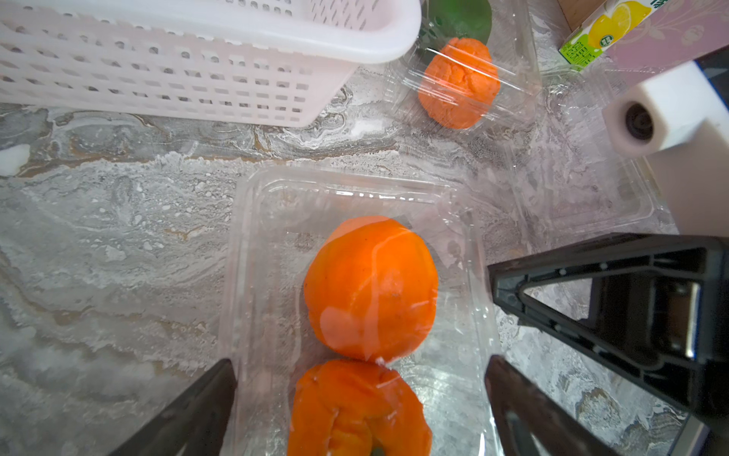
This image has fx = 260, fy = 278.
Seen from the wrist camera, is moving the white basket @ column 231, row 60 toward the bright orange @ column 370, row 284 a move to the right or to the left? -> Right
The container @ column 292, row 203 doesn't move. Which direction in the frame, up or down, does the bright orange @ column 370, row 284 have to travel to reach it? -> Up
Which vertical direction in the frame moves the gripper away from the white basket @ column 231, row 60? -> Down
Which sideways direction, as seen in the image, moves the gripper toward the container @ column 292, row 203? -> Left
